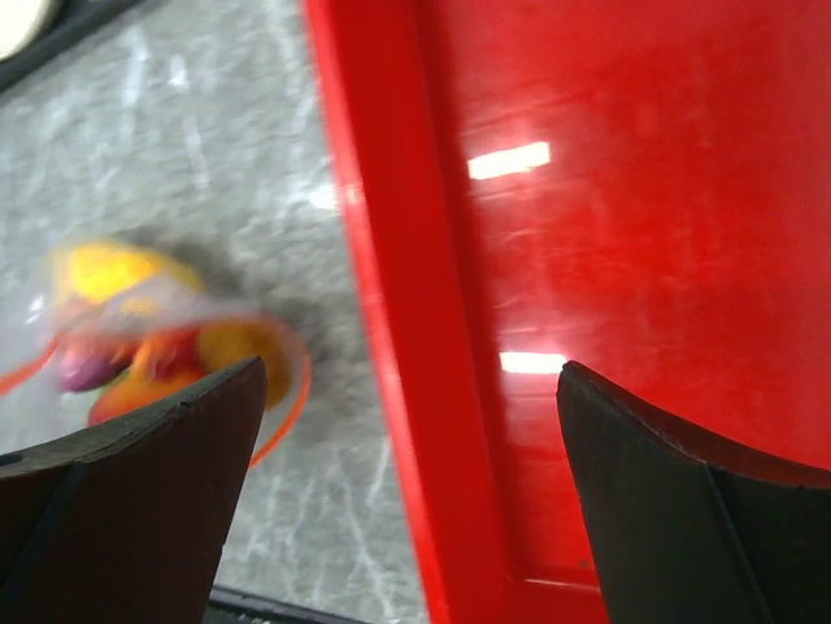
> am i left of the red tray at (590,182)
Yes
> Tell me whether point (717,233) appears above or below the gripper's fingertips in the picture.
Above
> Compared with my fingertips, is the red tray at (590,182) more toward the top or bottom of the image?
Top
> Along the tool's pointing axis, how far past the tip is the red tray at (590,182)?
132 mm
